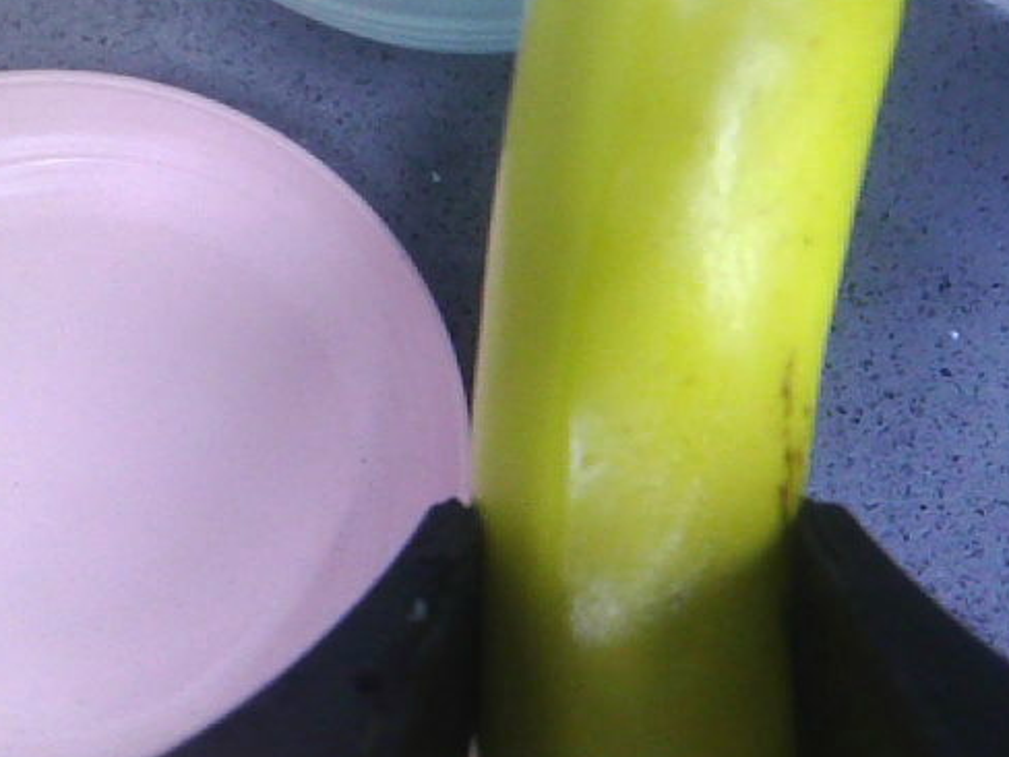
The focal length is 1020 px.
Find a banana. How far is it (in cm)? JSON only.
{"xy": [708, 46], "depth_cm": 10.5}
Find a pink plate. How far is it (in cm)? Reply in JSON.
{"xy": [220, 404], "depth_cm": 25.7}
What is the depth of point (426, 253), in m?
0.28
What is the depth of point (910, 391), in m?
0.29
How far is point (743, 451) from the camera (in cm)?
11.0
